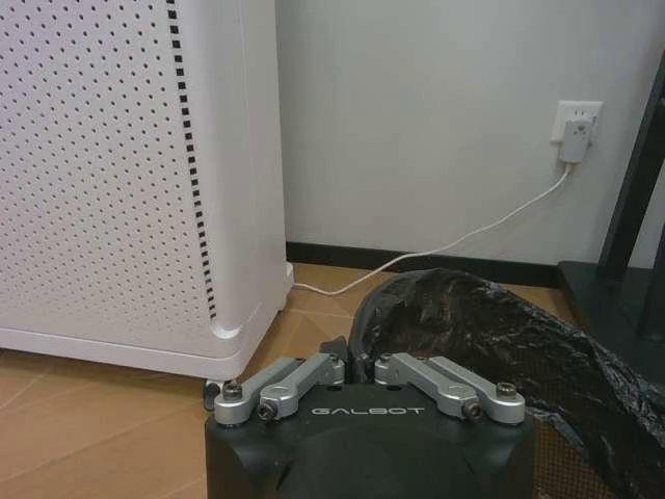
Let me know whether the spot at pixel <423, 161> is farther from the camera than 39 cm. (Y/N)

Y

Range to the wall socket at pixel <578, 110>?

About 83.1 cm

Work out how far the spot at pixel <149, 81> is from the wall socket at pixel <578, 110>.

About 80.8 cm

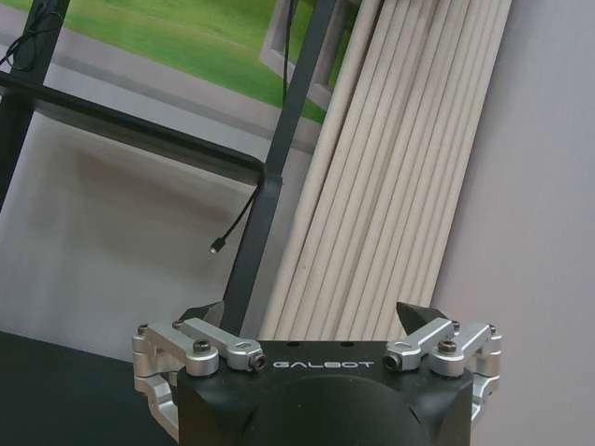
Let me know whether the spot at pixel <35, 313> is farther from the camera than 200 cm. (Y/N)

N

Range to the grey wall at pixel <541, 185>?

About 69.3 cm

Work out how far the pale vertical blinds at pixel <391, 185> is from the grey wall at pixel <541, 185>.

About 28.3 cm

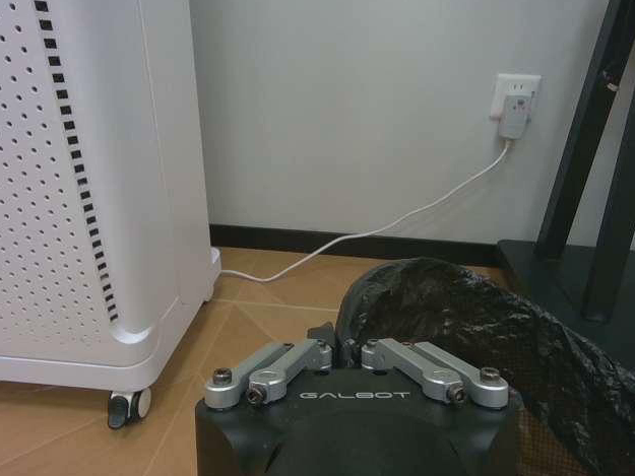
Let me know whether the spot at pixel <157, 219> is farther from the camera than 80 cm. (Y/N)

N

Range to the spot at pixel <144, 410>?

About 53.5 cm

Work out how far the spot at pixel <443, 226> is from the wall socket at pixel <517, 82>.

About 33.6 cm

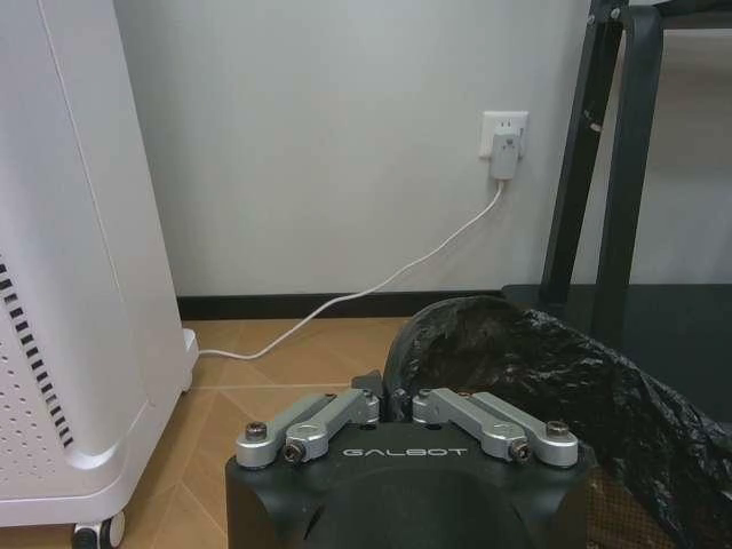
Let me know whether the spot at pixel <241, 61> is farther from the camera than 60 cm. (Y/N)

Y

Range to the spot at pixel <154, 240>?

About 62.0 cm

Work out how far the spot at pixel <154, 240> is from the wall socket at pixel <504, 119>.

About 63.4 cm

